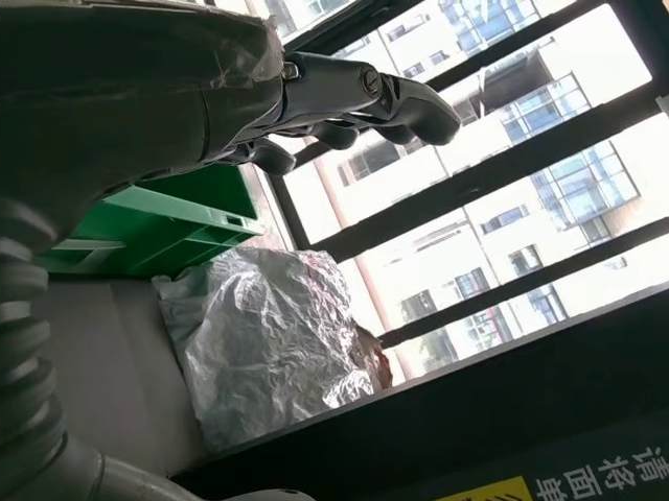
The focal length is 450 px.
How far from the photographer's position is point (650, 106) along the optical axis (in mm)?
1912

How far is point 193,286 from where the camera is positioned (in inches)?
15.85

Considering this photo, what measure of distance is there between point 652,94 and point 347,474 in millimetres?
2294

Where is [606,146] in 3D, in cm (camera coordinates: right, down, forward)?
(124.8, -47.7, 201.5)

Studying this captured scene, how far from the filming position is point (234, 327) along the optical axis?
42.3cm

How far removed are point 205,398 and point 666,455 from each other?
306 mm

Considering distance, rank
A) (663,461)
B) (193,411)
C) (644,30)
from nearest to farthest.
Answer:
(663,461)
(193,411)
(644,30)

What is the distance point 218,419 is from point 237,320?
9.7 centimetres

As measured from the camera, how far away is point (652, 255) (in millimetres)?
1964

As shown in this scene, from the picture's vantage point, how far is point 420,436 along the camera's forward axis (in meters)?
0.247

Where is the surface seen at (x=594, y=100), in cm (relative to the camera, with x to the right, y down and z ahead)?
(118.2, -68.2, 200.2)

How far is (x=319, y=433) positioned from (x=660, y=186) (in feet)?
7.296

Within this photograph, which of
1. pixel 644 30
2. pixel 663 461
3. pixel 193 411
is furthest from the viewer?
pixel 644 30

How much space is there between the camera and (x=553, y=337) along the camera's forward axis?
0.755 ft

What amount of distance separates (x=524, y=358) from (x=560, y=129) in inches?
85.15

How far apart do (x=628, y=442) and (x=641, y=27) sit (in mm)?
2341

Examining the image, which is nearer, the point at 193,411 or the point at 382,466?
the point at 382,466

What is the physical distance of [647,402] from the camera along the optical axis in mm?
211

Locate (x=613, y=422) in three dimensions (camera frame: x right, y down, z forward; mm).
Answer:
(137, 85, 215)

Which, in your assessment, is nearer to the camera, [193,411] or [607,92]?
[193,411]

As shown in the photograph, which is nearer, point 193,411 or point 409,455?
point 409,455

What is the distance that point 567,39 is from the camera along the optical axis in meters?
2.053

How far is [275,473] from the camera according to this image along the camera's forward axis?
0.899ft
